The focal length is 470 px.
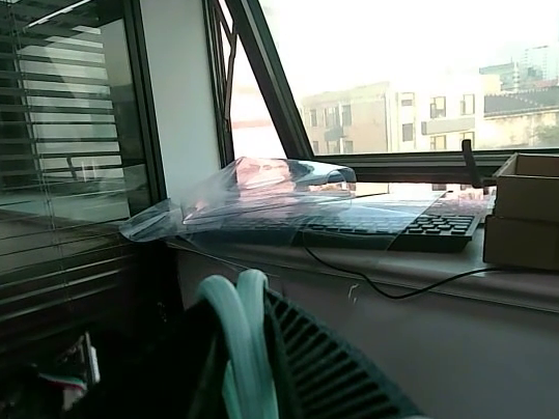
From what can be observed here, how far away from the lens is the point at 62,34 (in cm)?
67.2

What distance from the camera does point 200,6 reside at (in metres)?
0.83

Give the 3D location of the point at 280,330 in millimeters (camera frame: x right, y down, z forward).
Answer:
(0, 30, 115)

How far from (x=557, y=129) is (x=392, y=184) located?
263 mm

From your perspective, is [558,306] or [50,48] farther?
[50,48]

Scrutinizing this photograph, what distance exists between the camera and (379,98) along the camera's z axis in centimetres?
84.2

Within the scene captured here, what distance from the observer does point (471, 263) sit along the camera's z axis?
51.0 centimetres

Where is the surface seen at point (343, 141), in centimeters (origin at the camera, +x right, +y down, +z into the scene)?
(12.3, -13.0, 90.7)

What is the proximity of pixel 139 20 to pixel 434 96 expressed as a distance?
0.49 meters

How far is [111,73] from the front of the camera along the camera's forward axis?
72.8cm

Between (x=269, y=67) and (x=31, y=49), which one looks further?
(x=269, y=67)

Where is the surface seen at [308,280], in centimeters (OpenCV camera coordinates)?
(3.9, 9.6, 63.1)

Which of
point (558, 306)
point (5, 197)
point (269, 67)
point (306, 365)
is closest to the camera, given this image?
point (306, 365)

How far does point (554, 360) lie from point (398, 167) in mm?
433

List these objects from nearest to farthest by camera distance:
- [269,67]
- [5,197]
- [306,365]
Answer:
[306,365], [5,197], [269,67]

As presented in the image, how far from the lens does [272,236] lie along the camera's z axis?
2.125 ft

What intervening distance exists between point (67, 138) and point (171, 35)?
0.814 feet

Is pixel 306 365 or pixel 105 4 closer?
pixel 306 365

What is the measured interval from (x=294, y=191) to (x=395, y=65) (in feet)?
0.90

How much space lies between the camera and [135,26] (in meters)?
0.74

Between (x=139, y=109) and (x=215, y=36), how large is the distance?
0.20m

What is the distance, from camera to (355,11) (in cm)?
80.7

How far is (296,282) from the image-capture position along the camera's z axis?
0.65 m
